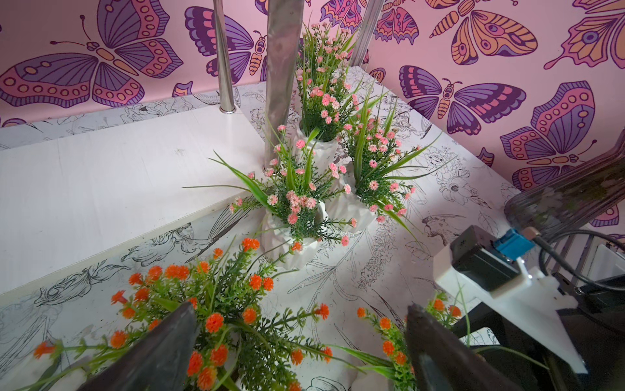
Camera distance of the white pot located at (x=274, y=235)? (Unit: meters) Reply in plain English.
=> The white pot located at (x=274, y=235) lies at roughly 0.273 m from the camera.
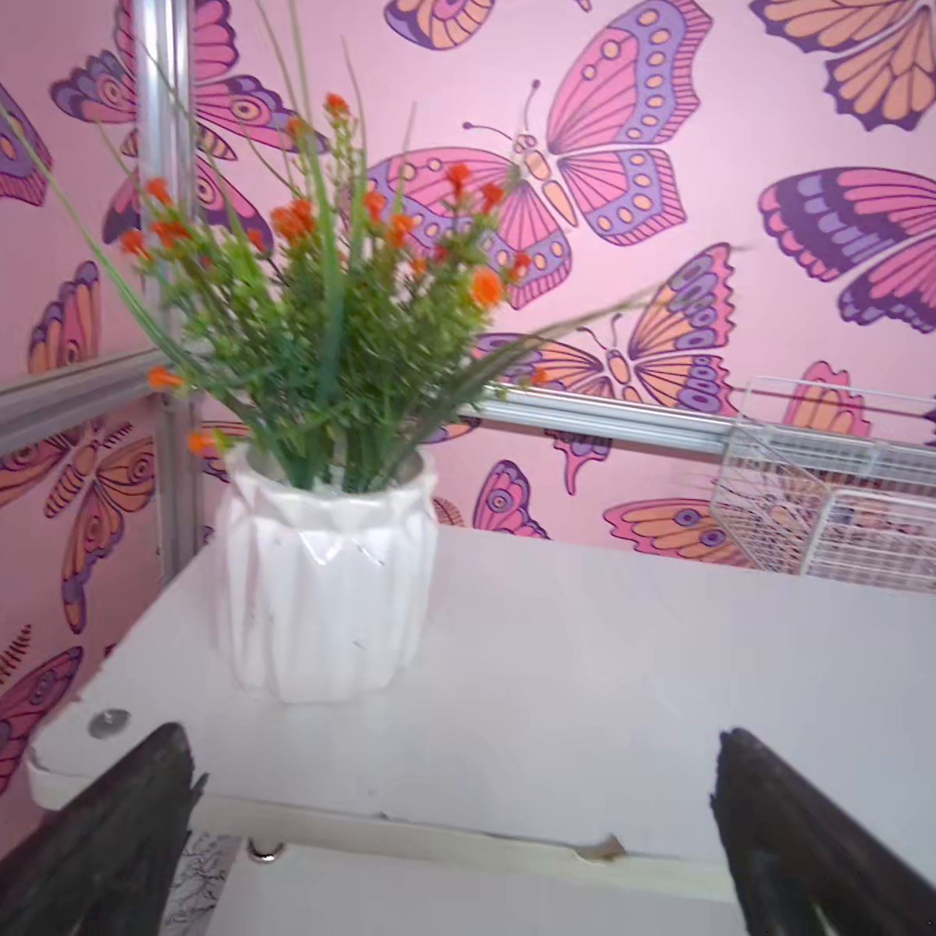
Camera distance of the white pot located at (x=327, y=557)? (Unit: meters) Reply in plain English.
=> The white pot lies at roughly 0.180 m from the camera.
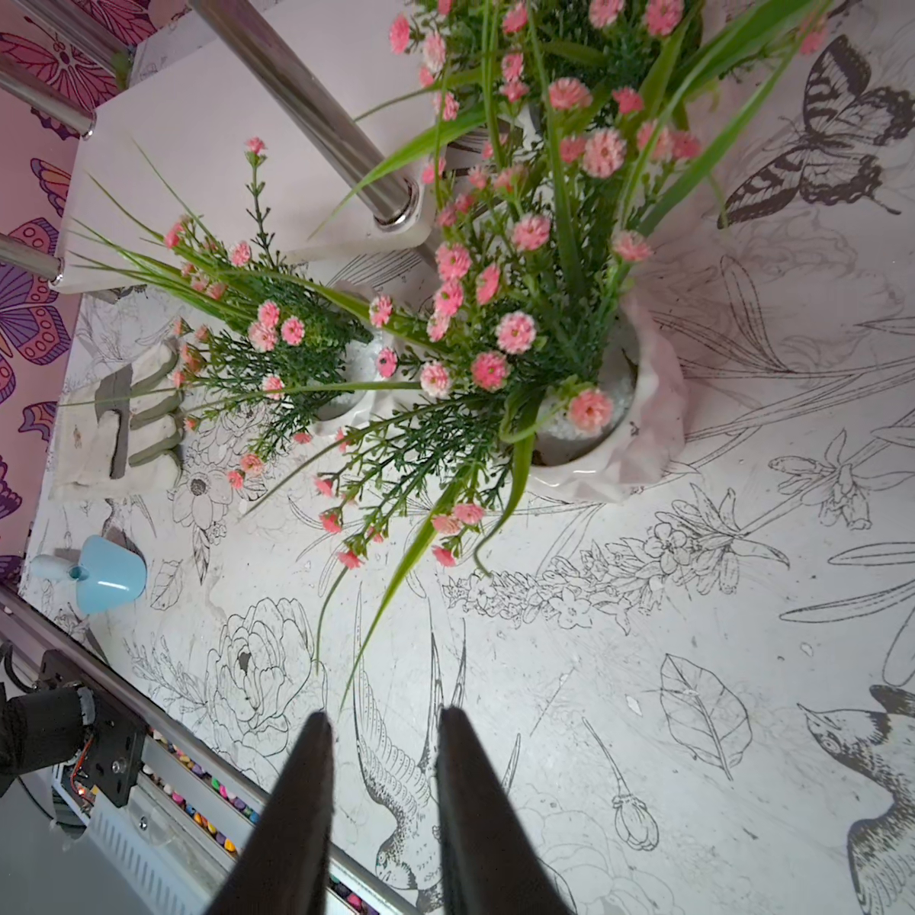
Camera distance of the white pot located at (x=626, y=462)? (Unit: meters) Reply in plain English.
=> The white pot located at (x=626, y=462) lies at roughly 0.213 m from the camera.
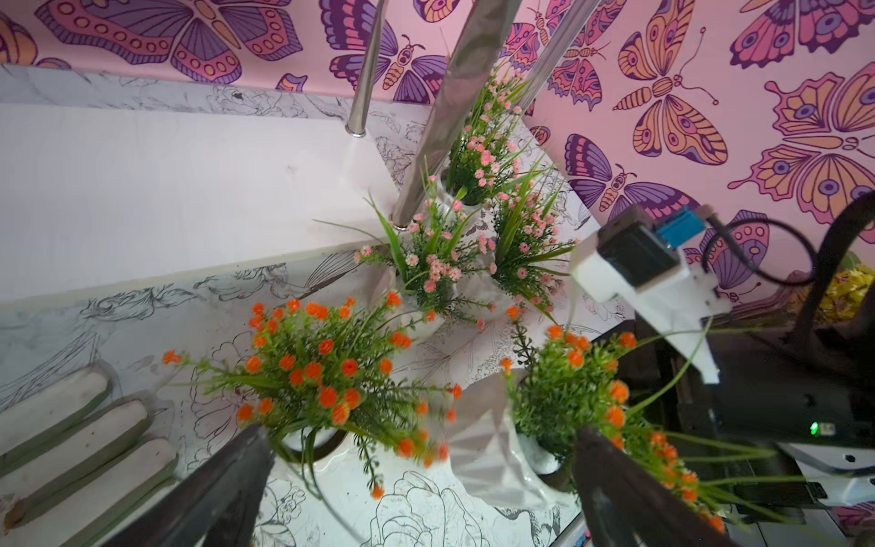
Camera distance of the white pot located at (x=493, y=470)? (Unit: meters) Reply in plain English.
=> The white pot located at (x=493, y=470) lies at roughly 0.212 m from the camera.
